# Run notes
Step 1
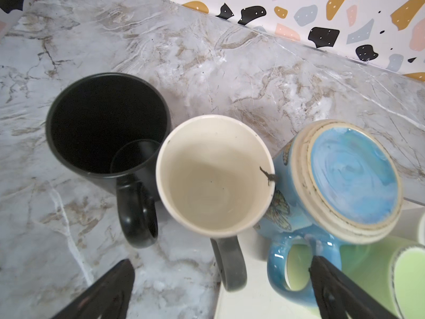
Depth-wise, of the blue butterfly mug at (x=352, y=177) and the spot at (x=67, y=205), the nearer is the blue butterfly mug at (x=352, y=177).
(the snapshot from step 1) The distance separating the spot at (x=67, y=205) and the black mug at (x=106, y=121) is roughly 9.9 cm.
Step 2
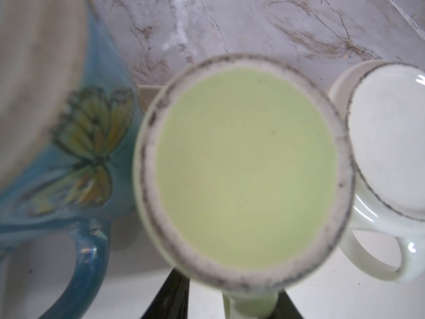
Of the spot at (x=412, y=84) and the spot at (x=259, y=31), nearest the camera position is the spot at (x=412, y=84).
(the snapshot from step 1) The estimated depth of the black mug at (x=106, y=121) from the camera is 16.9 cm.
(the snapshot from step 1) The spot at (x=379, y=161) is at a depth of 11.6 cm.
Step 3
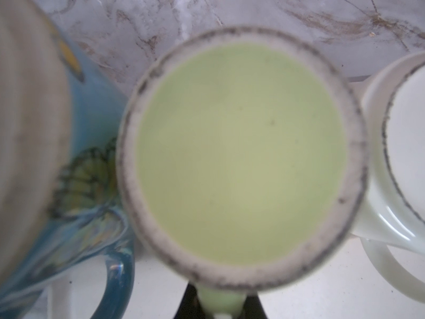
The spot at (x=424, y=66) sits 6.5 cm from the camera.
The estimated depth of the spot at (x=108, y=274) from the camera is 11.6 cm.
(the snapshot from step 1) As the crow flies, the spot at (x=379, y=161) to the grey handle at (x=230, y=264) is 12.2 cm.
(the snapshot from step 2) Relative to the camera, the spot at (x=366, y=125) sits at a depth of 7.3 cm.
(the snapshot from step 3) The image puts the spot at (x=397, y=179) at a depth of 6.0 cm.
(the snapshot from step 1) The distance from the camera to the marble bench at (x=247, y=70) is 29.7 cm.
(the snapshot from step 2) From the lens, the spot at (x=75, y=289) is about 10.3 cm away.
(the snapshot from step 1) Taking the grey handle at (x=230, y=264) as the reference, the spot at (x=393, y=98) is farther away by 20.3 cm.
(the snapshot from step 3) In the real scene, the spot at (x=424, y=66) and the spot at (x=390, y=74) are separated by 1.1 cm, point to point.
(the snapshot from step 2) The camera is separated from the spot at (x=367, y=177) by 6.9 cm.
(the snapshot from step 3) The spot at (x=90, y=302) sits 13.2 cm from the camera.
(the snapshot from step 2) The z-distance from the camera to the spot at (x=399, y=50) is 19.2 cm.
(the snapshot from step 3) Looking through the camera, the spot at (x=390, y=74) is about 6.8 cm away.
